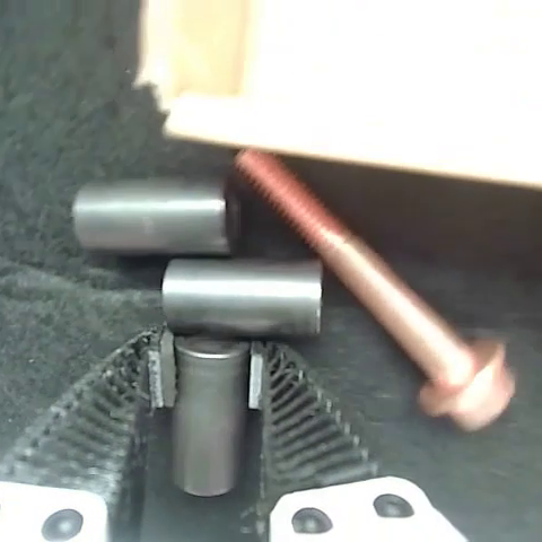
Find a copper bolt and give the pixel. Not visible? Then just say skip.
357,283
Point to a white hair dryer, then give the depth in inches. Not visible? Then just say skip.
skip
